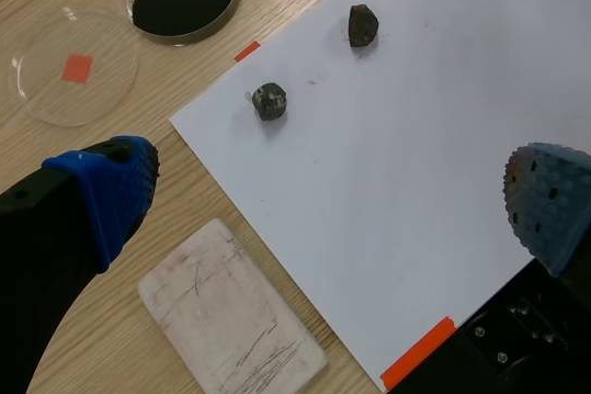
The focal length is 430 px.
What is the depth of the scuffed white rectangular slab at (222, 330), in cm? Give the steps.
True size ≈ 6.3 cm
Opposite edges: (184, 361), (275, 290)
Apparent size = √((275 - 184)² + (361 - 290)²) = 115 px
Depth = focal length · true size / apparent size = 430 · 6.3 / 115 = 23.6 cm
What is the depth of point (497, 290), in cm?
23.8
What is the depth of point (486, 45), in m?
0.279
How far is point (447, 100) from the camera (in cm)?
27.1
